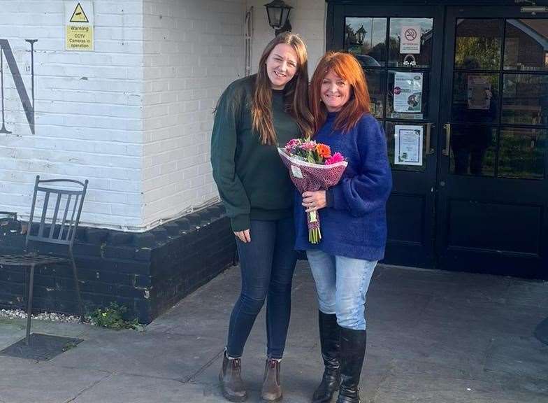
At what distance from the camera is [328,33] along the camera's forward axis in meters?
7.07

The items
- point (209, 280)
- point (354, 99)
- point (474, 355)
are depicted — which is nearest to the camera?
point (354, 99)

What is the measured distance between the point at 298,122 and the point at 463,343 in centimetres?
204

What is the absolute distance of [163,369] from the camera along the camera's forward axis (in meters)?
4.96

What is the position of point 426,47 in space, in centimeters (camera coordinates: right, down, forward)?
(123, -124, 683)

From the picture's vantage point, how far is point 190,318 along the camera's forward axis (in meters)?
5.85

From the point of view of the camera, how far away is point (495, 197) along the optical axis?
22.3 ft

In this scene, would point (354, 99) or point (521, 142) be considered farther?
point (521, 142)

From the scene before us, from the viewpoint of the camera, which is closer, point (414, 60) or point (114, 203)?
point (114, 203)

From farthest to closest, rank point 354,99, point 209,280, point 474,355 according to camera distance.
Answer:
point 209,280 > point 474,355 > point 354,99

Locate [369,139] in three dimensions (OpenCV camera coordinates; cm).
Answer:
(47, -30, 412)

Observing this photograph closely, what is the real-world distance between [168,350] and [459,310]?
216 centimetres

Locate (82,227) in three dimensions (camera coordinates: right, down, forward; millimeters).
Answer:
(-1311, 174, 5777)

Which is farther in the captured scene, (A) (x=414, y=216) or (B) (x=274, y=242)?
(A) (x=414, y=216)

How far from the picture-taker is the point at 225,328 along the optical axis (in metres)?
5.68

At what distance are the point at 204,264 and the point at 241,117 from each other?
241 cm

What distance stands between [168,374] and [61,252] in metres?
1.42

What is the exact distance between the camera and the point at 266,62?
4.30 metres

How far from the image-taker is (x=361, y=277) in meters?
4.20

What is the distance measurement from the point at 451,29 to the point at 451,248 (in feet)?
5.84

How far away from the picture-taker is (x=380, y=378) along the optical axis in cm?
483

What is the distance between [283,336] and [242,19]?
3.51 m

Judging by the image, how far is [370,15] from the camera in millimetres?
6930
